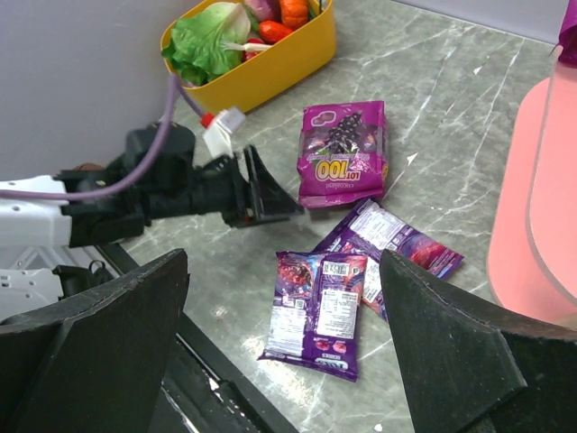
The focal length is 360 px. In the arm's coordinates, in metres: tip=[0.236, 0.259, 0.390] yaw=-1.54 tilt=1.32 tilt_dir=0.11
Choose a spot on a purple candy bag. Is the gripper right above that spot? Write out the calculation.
Purple candy bag: pixel (319, 286)
Where the gripper would land: (374, 340)
Offset right in the image: about -0.066 m
Offset up in the image: about 0.070 m
Image right, in the arm's axes = (cos(yaw), sin(yaw)) = (cos(-1.54), sin(-1.54)) = (0.031, -1.000)
Image up, in the arm's axes = (-sin(yaw), cos(yaw)) = (1.000, 0.031)
Move = offset right * image right + offset up * image up = -0.066 * (0.031, -1.000) + 0.070 * (1.000, 0.031) = (0.068, 0.068) m
Goal = tip + move = (0.236, 0.259) + (0.068, 0.068) = (0.304, 0.327) m
Distance to move = sqrt(0.068^2 + 0.068^2) = 0.096 m
Lined up (within 0.02 m)? 0.096 >= 0.02, so no
